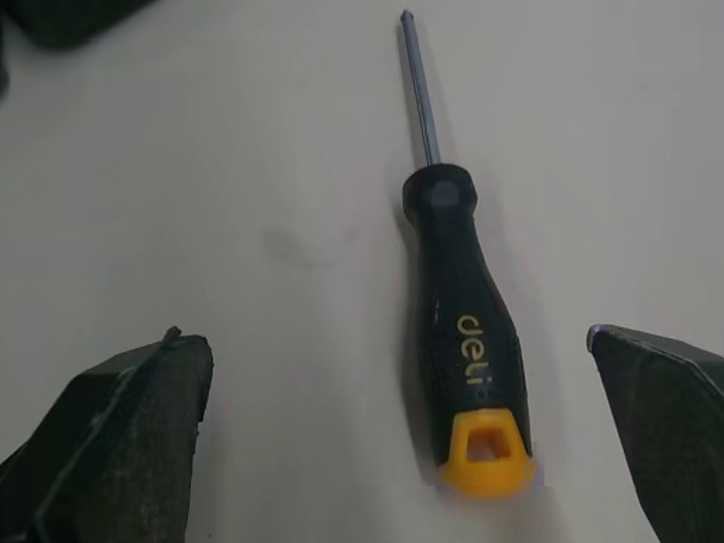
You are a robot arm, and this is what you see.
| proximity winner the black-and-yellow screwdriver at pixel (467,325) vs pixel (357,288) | the black-and-yellow screwdriver at pixel (467,325) |
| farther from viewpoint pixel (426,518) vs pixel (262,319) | pixel (262,319) |
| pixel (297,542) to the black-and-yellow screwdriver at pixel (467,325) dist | 6.0 cm |
